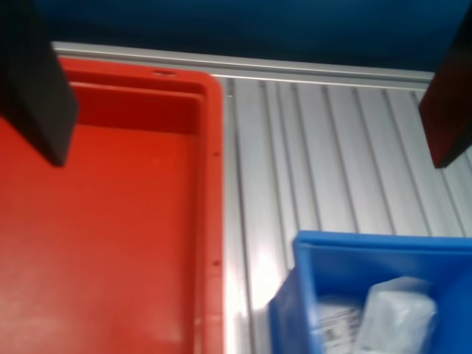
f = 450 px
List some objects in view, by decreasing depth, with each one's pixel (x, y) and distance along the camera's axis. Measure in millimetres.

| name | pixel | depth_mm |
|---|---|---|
| red plastic tray | [116, 249] | 417 |
| white labeled package | [340, 317] | 380 |
| white labeled package | [399, 316] | 352 |
| blue plastic bin | [349, 265] | 340 |

